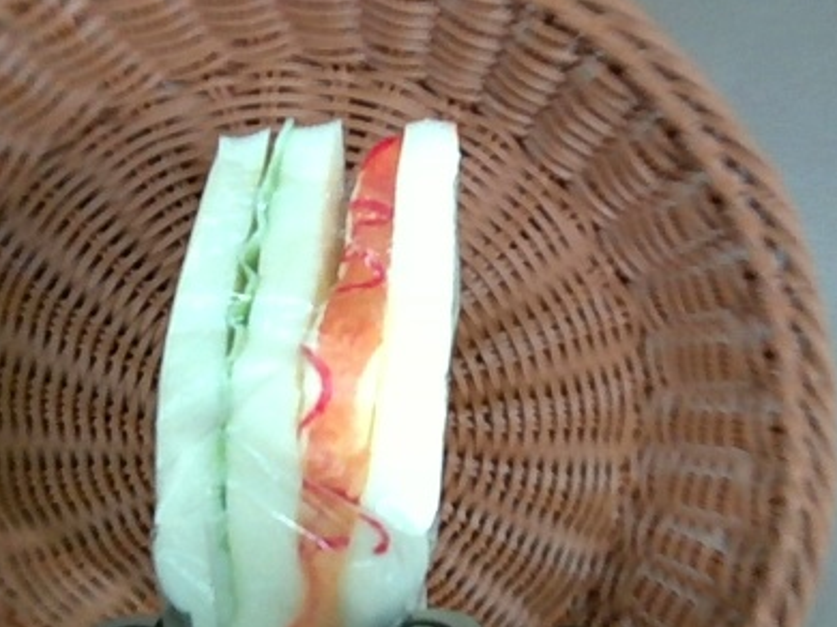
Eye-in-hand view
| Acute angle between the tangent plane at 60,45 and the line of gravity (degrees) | 32 |
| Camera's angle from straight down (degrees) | 8 |
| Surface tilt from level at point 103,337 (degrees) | 2 |
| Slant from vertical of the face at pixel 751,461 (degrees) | 28 |
